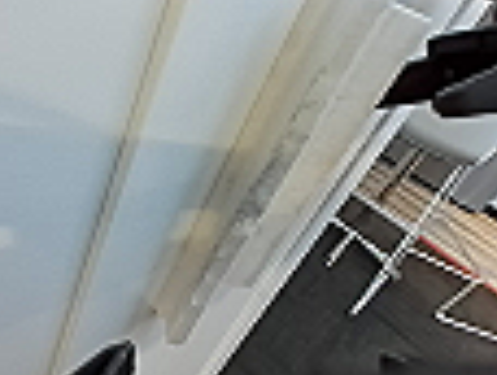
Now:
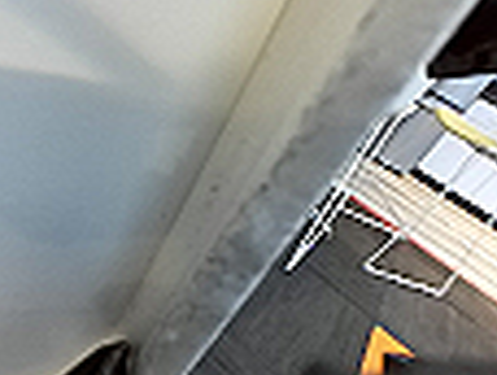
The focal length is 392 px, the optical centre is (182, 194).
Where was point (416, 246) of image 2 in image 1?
[496, 295]
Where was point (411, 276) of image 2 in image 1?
[491, 328]
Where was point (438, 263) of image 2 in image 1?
out of view
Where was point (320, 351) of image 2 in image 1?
out of view
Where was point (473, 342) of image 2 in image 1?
out of view
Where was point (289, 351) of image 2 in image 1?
out of view
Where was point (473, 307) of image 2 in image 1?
out of view
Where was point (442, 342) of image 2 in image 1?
out of view
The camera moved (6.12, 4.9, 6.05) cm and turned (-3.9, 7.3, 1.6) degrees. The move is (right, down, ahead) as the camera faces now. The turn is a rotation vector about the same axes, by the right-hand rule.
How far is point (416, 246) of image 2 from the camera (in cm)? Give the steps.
Same point in image 1: (496, 295)
Lens distortion: small
With the camera's turn undone = (496, 295) rotated by (3.9, -7.3, -1.6) degrees = (420, 252)
Disparity in y = 252 - 246 = 6 px, too small to triangulate
Estimated depth ~ 232.6 cm
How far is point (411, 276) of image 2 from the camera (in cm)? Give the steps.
Same point in image 1: (491, 328)
Lens distortion: small
With the camera's turn undone = (491, 328) rotated by (3.9, -7.3, -1.6) degrees = (415, 282)
Disparity in y = 282 - 276 = 6 px, too small to triangulate
Estimated depth ~ 203.5 cm
